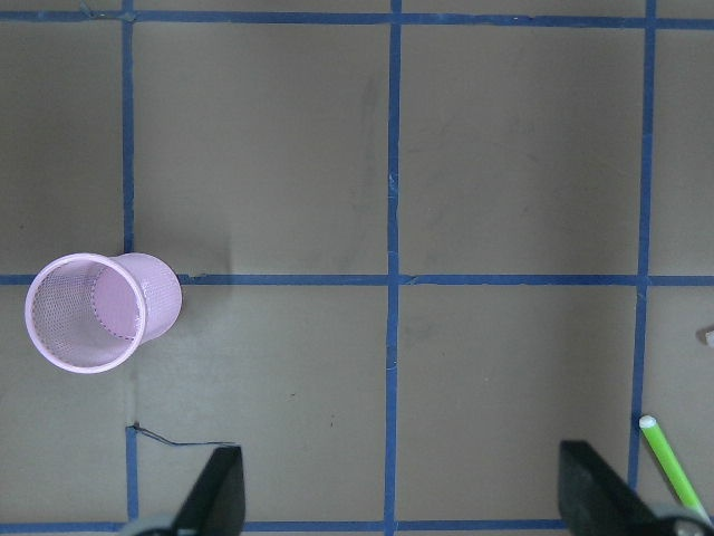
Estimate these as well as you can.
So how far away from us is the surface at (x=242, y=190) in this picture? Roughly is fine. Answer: 48cm.
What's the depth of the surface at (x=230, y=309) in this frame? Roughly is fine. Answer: It's about 48cm away.
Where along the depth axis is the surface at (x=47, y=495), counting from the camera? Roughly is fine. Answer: Estimated at 49cm.
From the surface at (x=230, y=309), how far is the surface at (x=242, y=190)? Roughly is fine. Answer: Around 11cm.
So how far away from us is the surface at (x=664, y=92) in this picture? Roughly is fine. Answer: That's 48cm.
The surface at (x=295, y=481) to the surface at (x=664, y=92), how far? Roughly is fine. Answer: I'd say 51cm.
